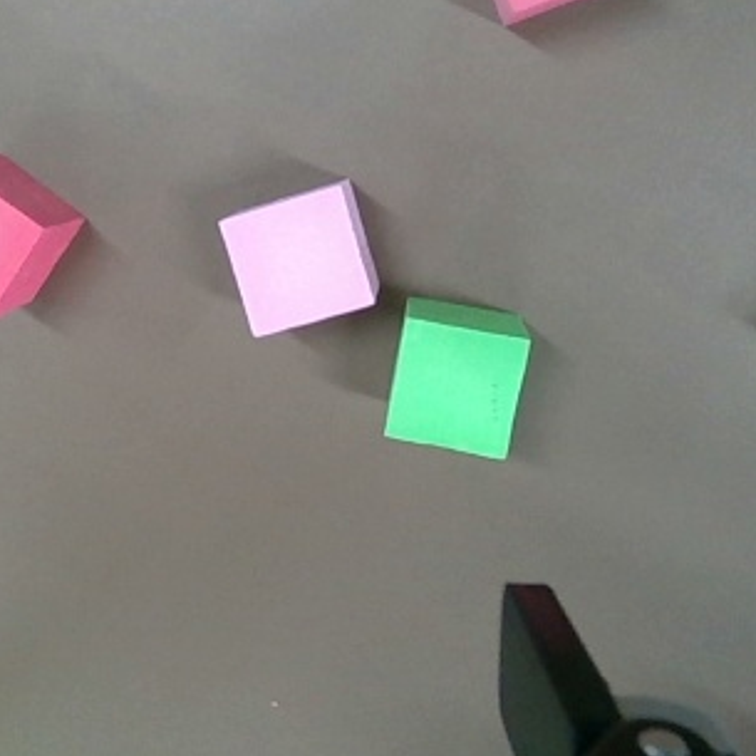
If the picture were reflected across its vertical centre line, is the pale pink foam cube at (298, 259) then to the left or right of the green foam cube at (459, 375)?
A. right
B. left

A

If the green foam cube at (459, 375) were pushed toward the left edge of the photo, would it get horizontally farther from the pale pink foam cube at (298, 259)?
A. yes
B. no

B

